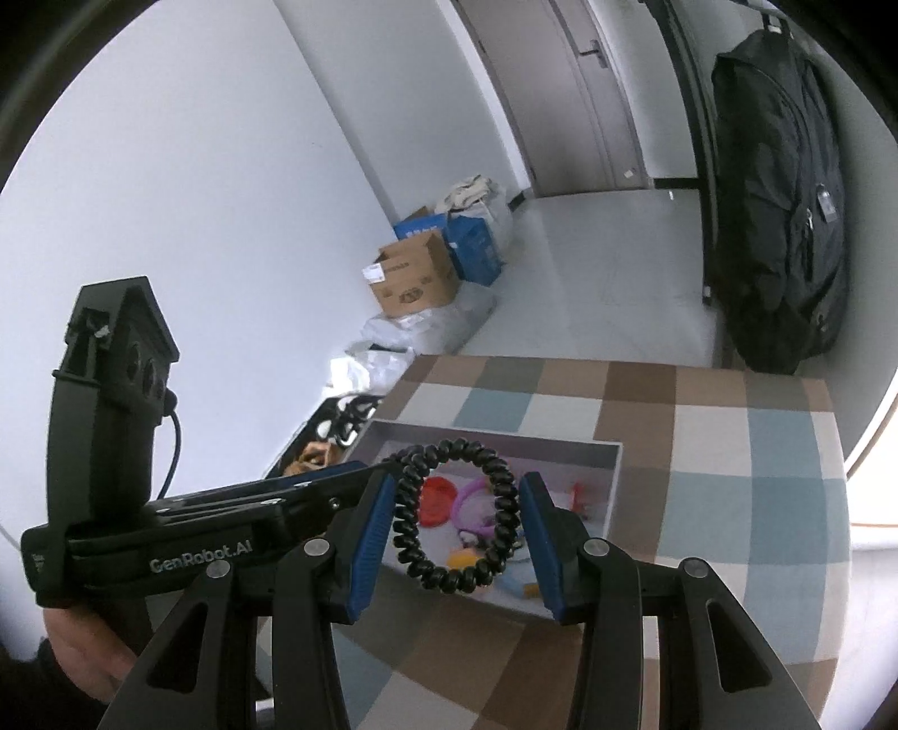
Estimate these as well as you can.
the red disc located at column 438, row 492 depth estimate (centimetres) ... 26
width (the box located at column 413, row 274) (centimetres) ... 29
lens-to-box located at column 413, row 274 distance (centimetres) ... 108
